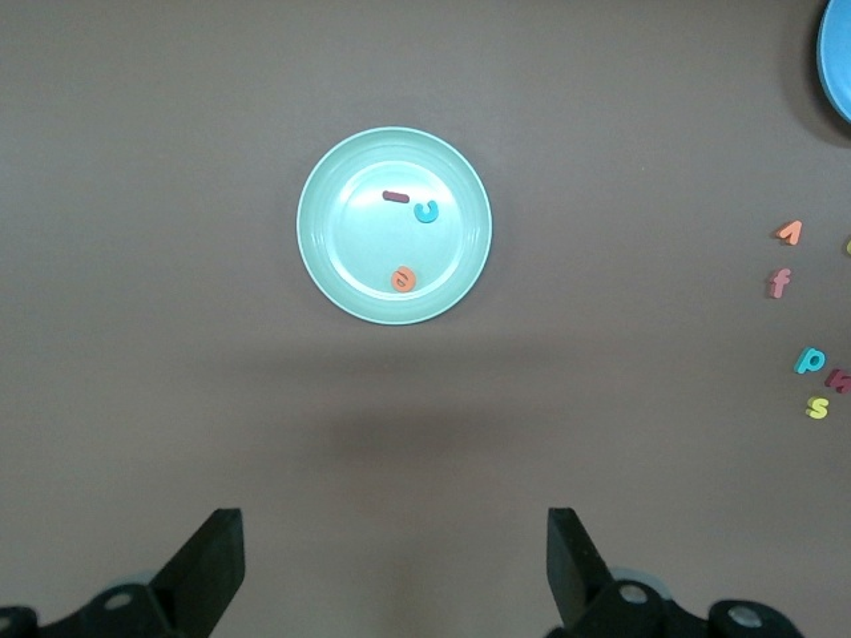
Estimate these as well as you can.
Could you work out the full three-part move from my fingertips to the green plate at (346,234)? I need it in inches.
3.1 inches left, 4.8 inches up, 15.2 inches forward.
